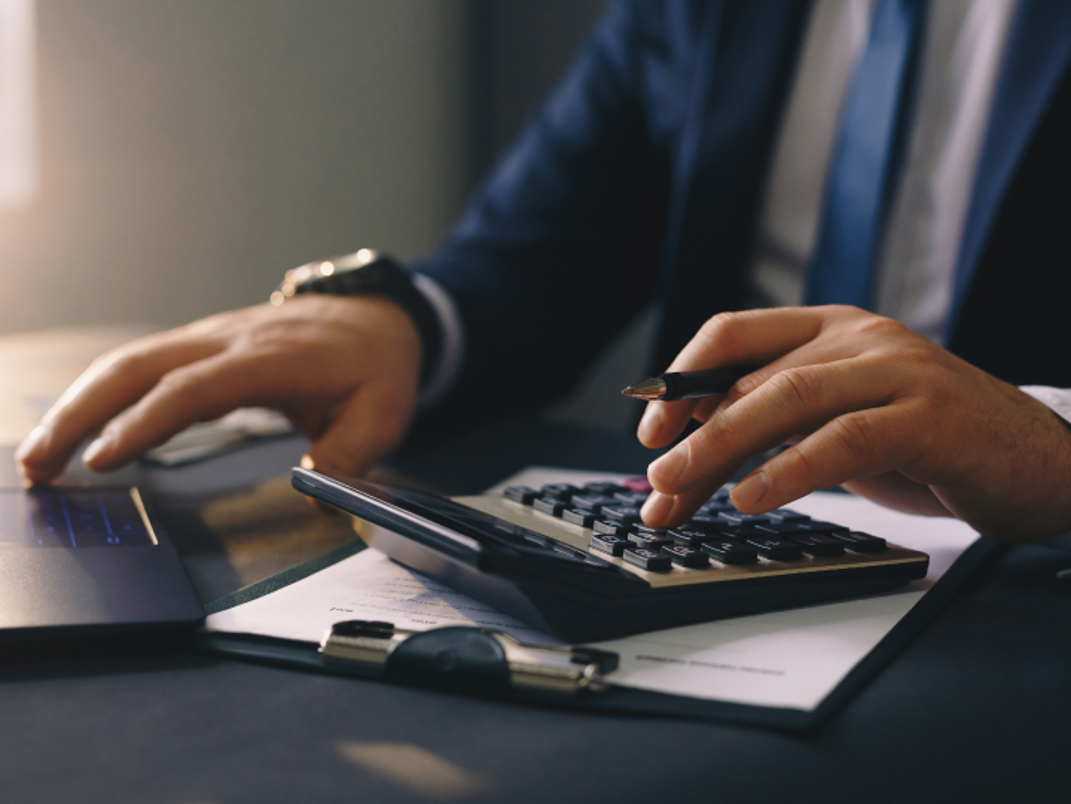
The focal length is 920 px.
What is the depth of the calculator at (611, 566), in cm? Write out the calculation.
Opposite edges: (362, 537), (928, 558)
True size ≈ 23.3 cm
Size in the image = √((928 - 362)² + (558 - 537)²) = 566 px
Distance from the camera = focal length · true size / size in the image = 920 · 23.3 / 566 = 37.9 cm
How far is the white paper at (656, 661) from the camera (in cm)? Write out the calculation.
Opposite edges: (208, 628), (973, 531)
True size ≈ 29.9 cm
Size in the image = √((973 - 208)² + (628 - 531)²) = 771 px
Distance from the camera = focal length · true size / size in the image = 920 · 29.9 / 771 = 35.7 cm
